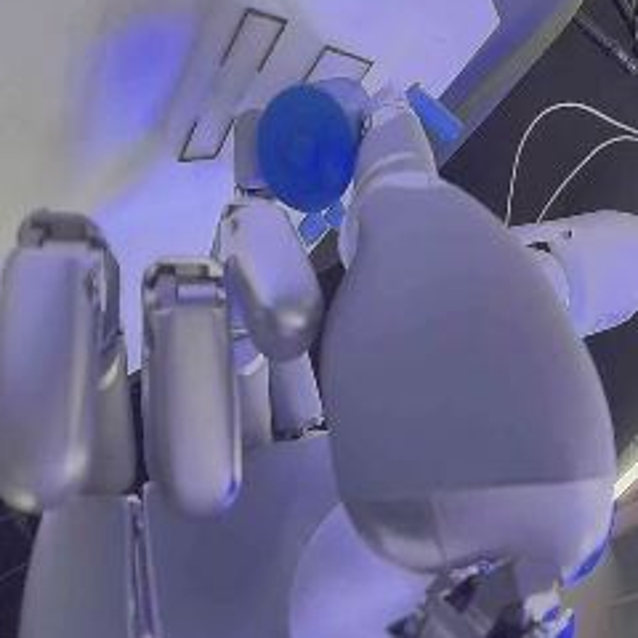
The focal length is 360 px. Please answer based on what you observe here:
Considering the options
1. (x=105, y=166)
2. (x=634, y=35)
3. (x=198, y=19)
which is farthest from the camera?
(x=634, y=35)

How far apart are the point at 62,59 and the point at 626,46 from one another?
82.1 cm

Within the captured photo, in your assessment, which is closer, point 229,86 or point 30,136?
point 30,136

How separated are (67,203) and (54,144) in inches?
1.07

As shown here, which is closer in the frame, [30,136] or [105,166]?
[30,136]

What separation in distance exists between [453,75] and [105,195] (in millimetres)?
282

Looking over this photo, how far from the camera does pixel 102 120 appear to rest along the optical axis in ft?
0.31

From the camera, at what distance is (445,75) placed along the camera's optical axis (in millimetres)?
253

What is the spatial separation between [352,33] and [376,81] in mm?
52

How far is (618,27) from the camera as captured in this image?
1.435ft

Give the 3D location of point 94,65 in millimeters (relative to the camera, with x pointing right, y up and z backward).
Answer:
(-64, 54, -78)

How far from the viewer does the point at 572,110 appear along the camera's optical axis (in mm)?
536

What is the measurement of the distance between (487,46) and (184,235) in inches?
11.80

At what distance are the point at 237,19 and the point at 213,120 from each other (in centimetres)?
4.0

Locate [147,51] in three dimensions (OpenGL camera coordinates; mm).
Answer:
(-52, 61, -86)

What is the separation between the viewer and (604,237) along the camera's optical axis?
330 millimetres

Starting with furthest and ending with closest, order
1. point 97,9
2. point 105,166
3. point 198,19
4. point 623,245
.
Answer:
point 623,245 → point 105,166 → point 198,19 → point 97,9

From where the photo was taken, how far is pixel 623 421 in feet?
2.90

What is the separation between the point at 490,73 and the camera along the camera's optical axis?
0.36 meters

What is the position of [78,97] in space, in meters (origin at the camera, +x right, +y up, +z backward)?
(-0.072, 0.048, -0.082)

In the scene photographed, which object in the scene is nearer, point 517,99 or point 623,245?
point 623,245

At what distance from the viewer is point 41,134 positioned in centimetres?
8.2

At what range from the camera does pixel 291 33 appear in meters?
0.12
